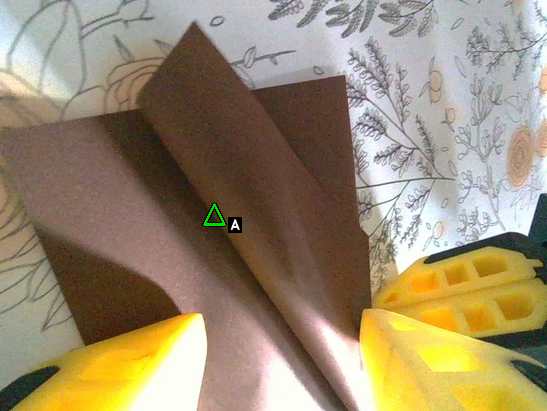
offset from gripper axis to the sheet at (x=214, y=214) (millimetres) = 19 left and 29 up
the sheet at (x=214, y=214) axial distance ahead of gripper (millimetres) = 13
